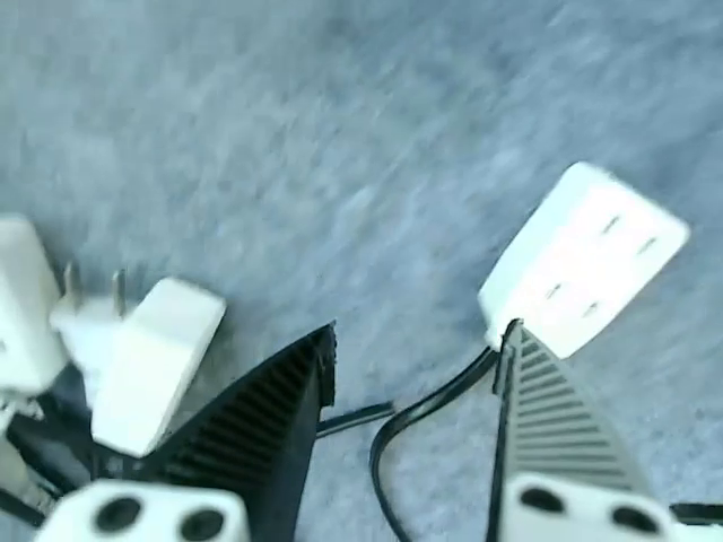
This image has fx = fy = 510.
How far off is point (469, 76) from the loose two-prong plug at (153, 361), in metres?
About 0.136 metres.
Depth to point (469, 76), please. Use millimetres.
About 148 millimetres.
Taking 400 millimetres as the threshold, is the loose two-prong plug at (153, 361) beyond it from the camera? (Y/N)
N.
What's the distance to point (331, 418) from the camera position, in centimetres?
About 19.9 centimetres.
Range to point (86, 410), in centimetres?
About 21.0 centimetres.
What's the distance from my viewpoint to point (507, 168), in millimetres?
About 158 millimetres.
